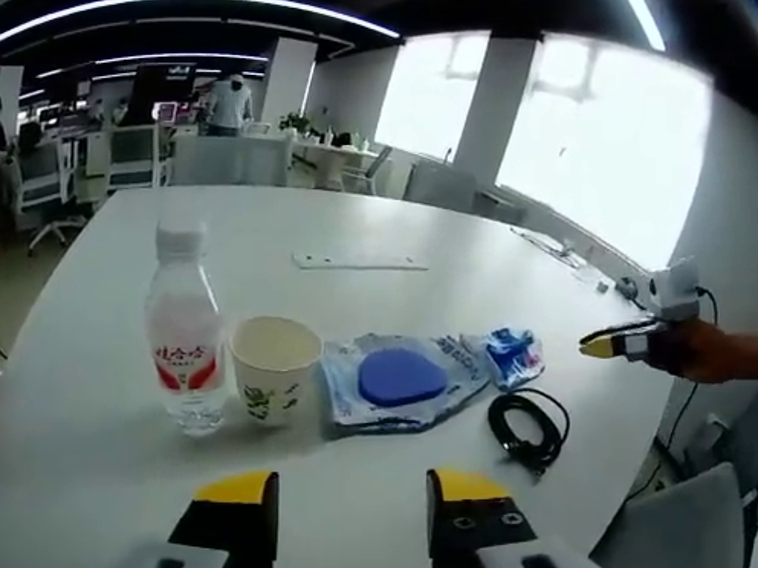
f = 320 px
(1) Give me the longest visible dimension of the paper cup at 277,350. [mm] Reply in plain English.
Solution: The overall length of the paper cup at 277,350 works out to 91 mm.
